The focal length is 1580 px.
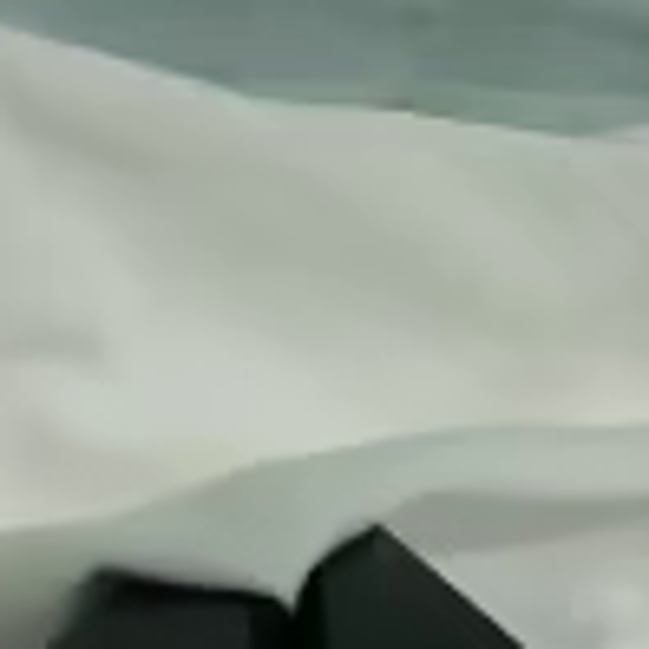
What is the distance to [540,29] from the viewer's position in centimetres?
31.5

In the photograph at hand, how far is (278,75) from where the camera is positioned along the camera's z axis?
270 mm

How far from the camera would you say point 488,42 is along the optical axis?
1.001ft

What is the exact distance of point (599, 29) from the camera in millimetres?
328

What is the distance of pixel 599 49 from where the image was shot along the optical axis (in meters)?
0.33

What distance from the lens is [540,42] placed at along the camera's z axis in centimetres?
31.6
